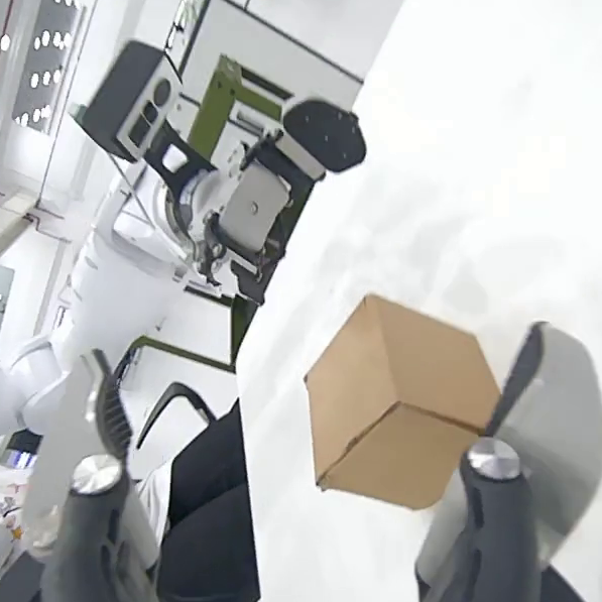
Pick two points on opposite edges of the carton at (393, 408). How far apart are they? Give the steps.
Real span ≈ 11.2 cm
Endpoints: (357, 494), (432, 316)
Apparent span = √((432 − 357)² + (494 − 316)²) = 193 px
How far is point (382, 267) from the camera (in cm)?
44.2
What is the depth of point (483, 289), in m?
0.310
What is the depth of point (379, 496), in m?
0.270
